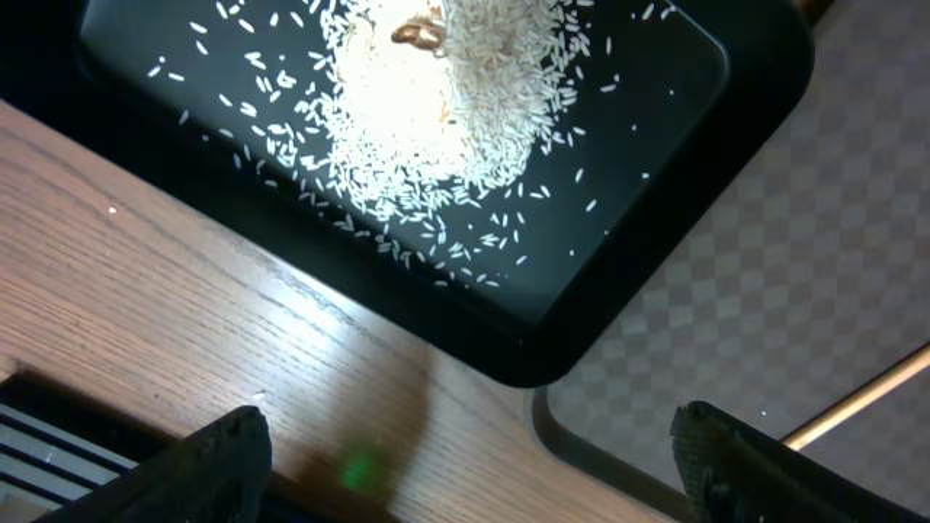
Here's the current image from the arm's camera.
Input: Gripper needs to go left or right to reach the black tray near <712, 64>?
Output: Right.
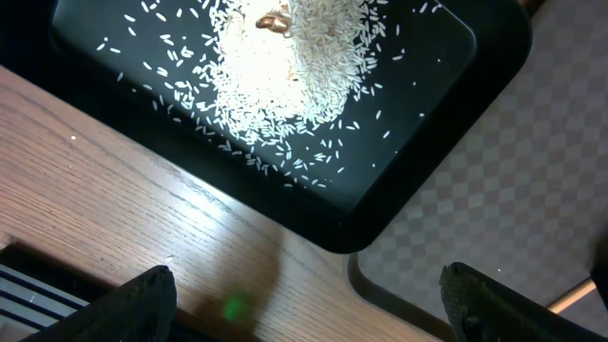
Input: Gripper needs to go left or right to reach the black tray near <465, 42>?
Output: Right.
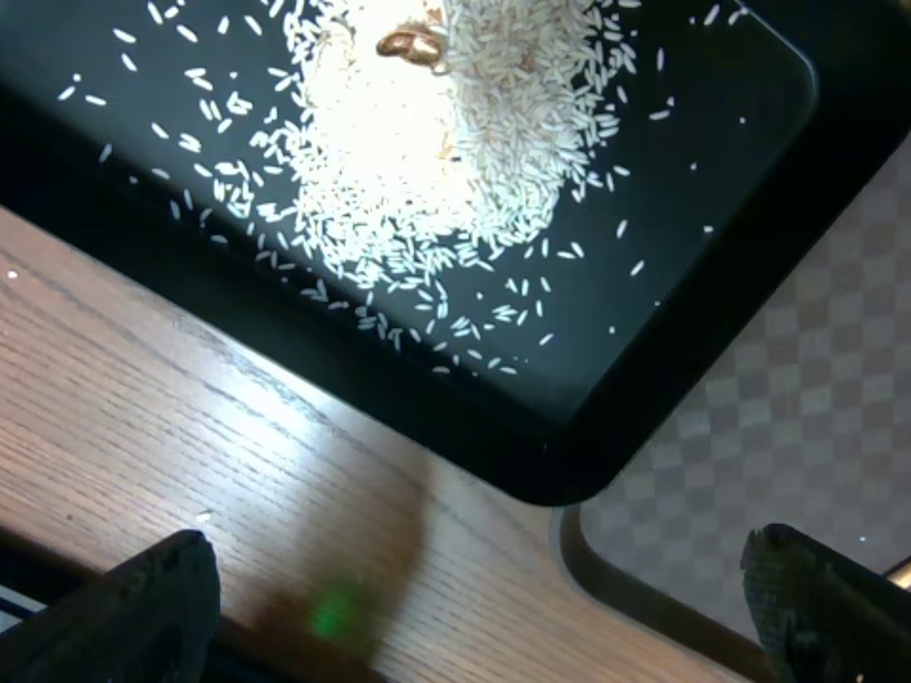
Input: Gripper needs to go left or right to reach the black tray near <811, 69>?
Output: Right.
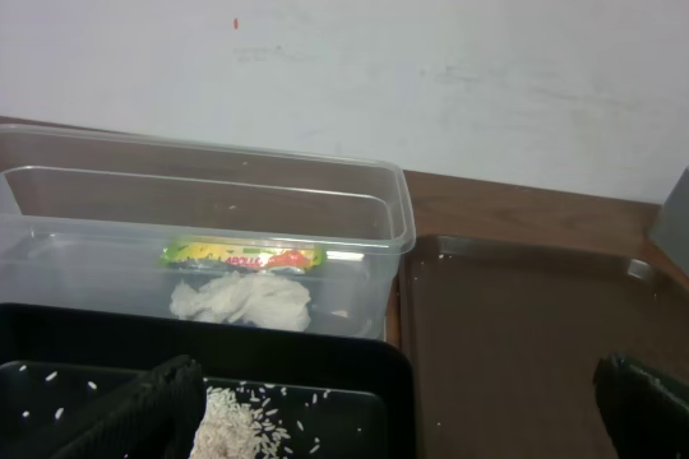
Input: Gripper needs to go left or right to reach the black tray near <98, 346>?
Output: Left.
